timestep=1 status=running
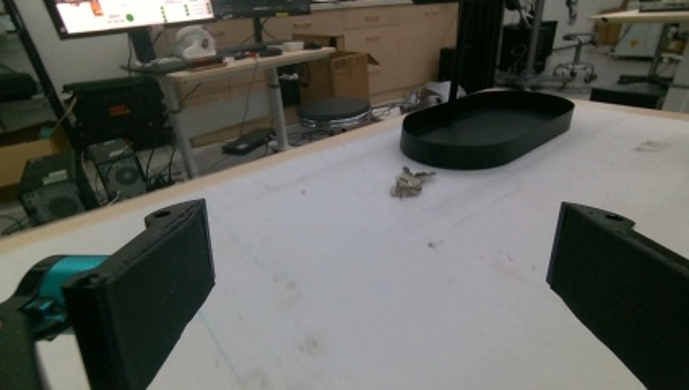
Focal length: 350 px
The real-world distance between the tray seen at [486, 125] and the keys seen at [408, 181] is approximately 0.8 ft.
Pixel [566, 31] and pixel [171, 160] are 14.4 ft apart.
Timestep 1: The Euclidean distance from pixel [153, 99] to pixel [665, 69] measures 15.3 ft.
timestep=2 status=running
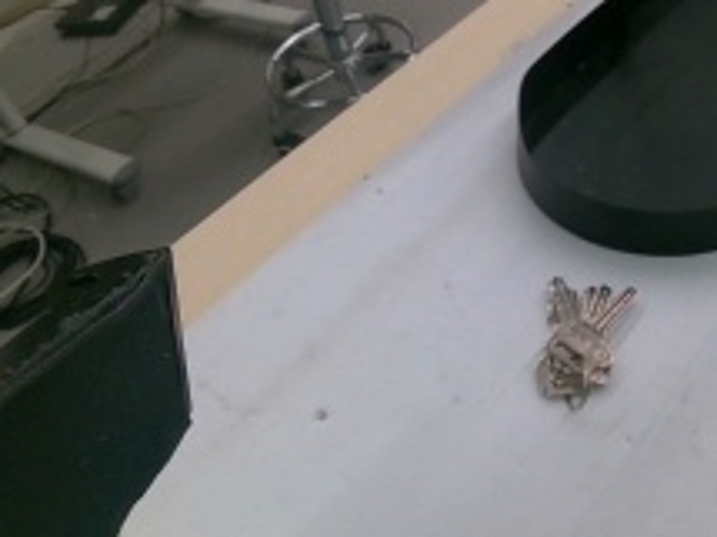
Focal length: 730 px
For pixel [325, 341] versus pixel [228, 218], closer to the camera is pixel [325, 341].
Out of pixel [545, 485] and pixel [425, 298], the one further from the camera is pixel [425, 298].
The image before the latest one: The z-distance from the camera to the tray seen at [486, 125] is 1.7 ft.
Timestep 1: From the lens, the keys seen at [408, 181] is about 1.2 ft away.
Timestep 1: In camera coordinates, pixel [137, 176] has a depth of 5.0 ft.
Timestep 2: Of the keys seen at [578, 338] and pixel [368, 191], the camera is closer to the keys seen at [578, 338].
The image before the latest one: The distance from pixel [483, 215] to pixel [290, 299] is 0.6 ft.
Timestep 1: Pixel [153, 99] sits 7.8 ft from the camera.
